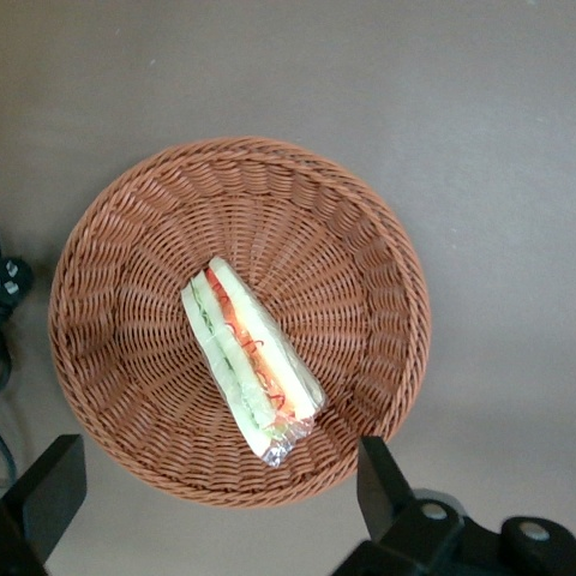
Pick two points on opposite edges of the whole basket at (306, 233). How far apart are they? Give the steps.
Actual size ≈ 28.9 cm
Edges: (105, 448), (374, 193)
Size in the image = √((374 - 105)² + (448 - 193)²) = 371 px
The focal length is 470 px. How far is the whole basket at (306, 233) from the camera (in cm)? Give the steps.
Distance = focal length × actual size / size in the image = 470 × 28.9 / 371 = 36.6 cm
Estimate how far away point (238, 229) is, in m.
0.380
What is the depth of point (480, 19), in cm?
36.5
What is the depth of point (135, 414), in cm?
40.2
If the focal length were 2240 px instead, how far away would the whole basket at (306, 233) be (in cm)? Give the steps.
Distance = focal length × actual size / size in the image = 2240 × 28.9 / 371 = 174.5 cm
